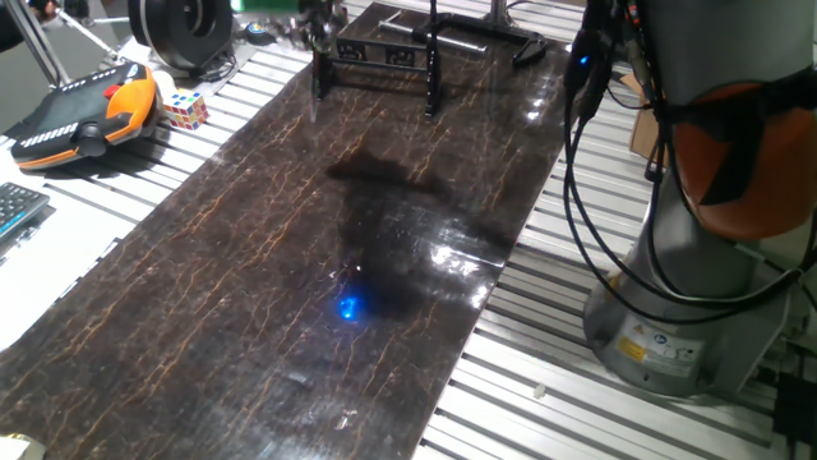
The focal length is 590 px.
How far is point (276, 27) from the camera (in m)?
0.864
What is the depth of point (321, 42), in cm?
89.7
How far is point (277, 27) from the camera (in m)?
0.866
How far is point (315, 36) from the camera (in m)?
0.867
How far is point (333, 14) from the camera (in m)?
0.834
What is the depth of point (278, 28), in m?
0.868
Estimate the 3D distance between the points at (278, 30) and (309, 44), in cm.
6.1
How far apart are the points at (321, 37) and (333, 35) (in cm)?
2.0
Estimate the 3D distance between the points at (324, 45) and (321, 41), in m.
0.026
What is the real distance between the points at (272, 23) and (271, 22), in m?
0.003
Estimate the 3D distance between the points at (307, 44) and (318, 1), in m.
0.128
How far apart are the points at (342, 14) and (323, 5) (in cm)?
3.9
